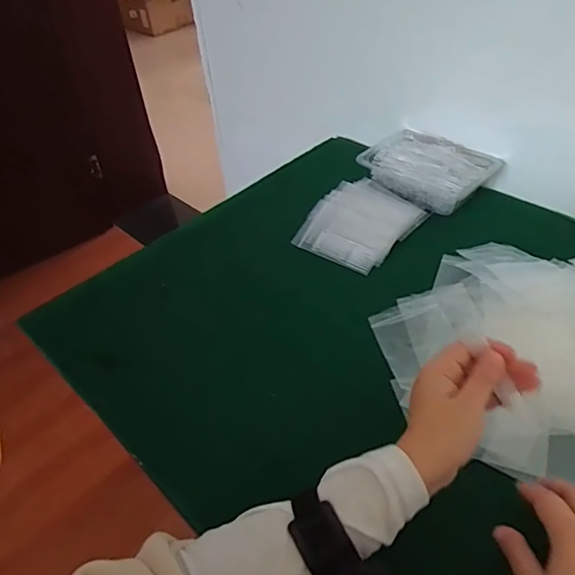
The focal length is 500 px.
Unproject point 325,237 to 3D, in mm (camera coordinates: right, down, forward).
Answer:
(50, -67, 672)

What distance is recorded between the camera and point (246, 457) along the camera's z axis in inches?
30.23

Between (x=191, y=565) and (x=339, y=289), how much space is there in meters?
0.49

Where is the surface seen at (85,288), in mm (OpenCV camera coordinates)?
(-262, 2, 652)

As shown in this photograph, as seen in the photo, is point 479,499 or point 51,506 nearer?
point 479,499

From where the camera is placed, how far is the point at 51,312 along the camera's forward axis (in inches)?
24.74

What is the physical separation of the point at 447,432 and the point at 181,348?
369mm

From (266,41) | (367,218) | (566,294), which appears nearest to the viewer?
(566,294)

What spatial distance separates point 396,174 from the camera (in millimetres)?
729

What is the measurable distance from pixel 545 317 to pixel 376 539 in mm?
308

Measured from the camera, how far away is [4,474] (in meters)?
1.31

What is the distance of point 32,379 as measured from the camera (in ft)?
5.09

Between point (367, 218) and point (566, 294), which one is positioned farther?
point (367, 218)

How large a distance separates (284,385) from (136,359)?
0.26 m

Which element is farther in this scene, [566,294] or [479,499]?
[566,294]

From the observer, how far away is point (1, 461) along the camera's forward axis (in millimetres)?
1301

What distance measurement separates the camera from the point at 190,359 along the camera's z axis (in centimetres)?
66.7

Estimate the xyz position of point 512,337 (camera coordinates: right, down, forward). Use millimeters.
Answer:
(235, 53, 532)

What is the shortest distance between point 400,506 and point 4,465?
1.28 meters

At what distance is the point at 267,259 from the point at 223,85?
468 millimetres

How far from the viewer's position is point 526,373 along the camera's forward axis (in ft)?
1.31

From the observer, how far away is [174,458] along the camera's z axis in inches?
27.71

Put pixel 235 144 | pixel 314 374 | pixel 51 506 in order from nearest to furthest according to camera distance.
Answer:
pixel 314 374 → pixel 235 144 → pixel 51 506
